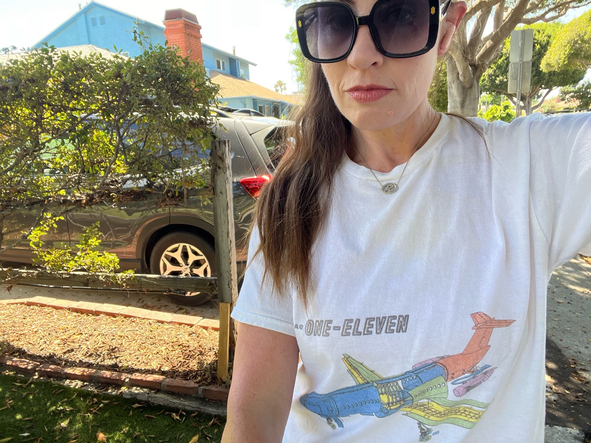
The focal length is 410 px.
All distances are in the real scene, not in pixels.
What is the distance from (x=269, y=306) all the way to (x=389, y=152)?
1.90 feet

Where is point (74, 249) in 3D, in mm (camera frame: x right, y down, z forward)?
(-2267, 289, 4172)

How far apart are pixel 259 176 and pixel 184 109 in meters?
1.36

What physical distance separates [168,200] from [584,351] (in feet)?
12.4

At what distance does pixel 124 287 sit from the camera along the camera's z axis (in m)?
3.39

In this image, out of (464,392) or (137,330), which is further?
(137,330)

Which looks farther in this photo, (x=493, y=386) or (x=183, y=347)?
(x=183, y=347)

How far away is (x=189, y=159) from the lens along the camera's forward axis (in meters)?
3.04

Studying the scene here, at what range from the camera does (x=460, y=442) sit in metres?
1.03

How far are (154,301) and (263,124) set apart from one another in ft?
8.33

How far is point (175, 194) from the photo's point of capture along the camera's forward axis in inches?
121

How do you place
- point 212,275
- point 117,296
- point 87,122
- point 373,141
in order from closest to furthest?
point 373,141 < point 87,122 < point 212,275 < point 117,296

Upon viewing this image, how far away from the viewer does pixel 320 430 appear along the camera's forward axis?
1161 mm

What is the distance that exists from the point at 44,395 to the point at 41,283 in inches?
35.7

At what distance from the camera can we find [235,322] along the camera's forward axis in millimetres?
3123

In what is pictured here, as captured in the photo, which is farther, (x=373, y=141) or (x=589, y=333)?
(x=589, y=333)

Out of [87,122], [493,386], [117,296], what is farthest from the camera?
[117,296]

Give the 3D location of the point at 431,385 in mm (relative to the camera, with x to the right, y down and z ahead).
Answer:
(341, 413, 1023)

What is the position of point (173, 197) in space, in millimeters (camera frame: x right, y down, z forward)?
(-928, -185, 3084)

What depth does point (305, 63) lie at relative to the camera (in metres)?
1.47

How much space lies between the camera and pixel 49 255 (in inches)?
139

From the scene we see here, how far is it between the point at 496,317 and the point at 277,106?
1680mm

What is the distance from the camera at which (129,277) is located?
334 cm
